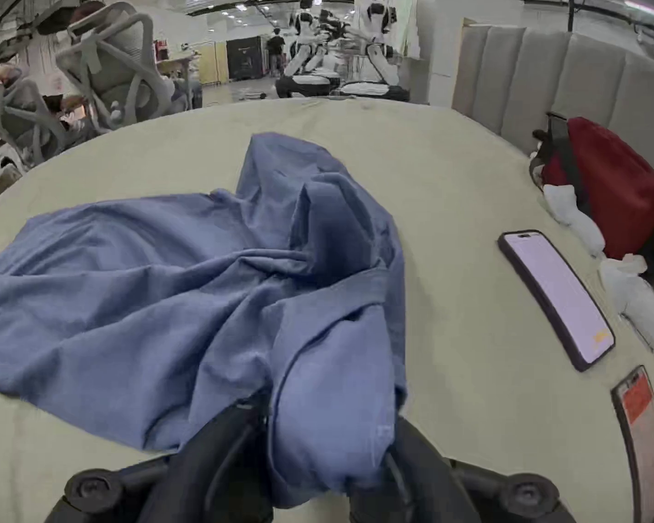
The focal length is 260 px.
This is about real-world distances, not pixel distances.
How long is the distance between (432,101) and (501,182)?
8.934 feet

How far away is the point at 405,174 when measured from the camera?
1.075 feet

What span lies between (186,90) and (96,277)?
4.963 feet

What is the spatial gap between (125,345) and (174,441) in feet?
0.196

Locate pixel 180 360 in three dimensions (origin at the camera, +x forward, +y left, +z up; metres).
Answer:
(0.115, 0.076, -0.051)

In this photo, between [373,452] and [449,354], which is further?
[449,354]

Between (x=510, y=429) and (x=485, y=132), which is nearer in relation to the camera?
(x=510, y=429)

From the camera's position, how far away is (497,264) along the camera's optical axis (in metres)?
0.210

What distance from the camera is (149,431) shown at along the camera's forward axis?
3.72 inches

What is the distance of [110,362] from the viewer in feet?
0.346

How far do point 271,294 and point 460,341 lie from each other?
0.415ft

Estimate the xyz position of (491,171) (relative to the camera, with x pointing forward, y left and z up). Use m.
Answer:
(0.372, -0.278, 0.155)

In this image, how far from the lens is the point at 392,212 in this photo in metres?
0.260

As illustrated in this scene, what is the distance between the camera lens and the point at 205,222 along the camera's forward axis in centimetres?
20.2

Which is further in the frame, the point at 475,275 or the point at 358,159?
the point at 358,159

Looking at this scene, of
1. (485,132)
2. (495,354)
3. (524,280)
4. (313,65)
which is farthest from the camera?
(313,65)

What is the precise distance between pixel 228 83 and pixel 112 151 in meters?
6.656

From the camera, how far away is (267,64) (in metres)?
5.526

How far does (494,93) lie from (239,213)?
0.782 metres

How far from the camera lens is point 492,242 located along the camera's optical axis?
9.16 inches

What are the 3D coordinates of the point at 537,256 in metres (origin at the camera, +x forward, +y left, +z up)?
(0.210, -0.213, 0.009)

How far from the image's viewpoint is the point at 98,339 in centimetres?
10.8

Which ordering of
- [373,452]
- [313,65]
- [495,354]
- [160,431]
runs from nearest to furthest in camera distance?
[373,452], [160,431], [495,354], [313,65]
